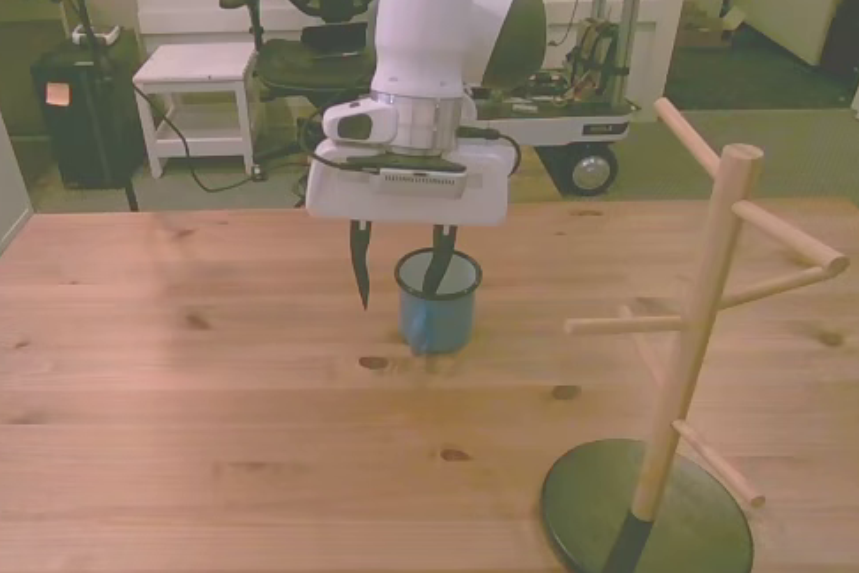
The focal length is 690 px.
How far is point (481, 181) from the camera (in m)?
0.675
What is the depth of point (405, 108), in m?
0.624
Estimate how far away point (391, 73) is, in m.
0.625
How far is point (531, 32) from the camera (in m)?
0.672
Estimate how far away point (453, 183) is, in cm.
67.7
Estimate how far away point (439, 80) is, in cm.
61.9
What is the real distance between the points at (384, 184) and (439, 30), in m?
0.151
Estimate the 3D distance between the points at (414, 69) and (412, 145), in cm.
6.7
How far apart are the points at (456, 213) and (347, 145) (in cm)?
12.9
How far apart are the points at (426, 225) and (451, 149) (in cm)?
8.0
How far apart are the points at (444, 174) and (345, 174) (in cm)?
9.6
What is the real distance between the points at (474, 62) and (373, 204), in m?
0.174
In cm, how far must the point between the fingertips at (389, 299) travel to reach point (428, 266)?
5.7
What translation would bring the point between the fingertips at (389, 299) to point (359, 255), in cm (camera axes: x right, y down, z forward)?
-3.3, -4.7, -3.0
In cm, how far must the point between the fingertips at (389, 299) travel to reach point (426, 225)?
9.3
